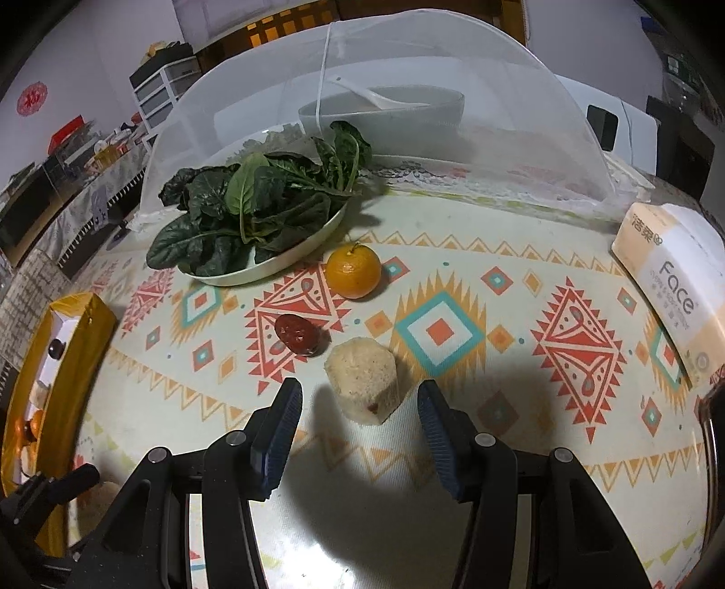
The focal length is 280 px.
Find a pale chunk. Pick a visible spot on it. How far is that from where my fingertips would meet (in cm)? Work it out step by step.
Where the fingertips would meet: pixel (360, 389), depth ≈ 12.9 cm
Pale chunk: pixel (363, 388), depth ≈ 11.5 cm
Forward = object depth - fingertip depth = 11.5 - 12.9 = -1.4 cm
Right of the fingertips ≈ 0.1 cm
Down from the fingertips ≈ -0.5 cm
Distance = √(forward² + right² + down²) = √((-1.4)² + 0.1² + (-0.5)²) = 1.5 cm
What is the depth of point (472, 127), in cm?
20.1
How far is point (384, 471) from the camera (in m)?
0.113
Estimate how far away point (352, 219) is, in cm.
23.0
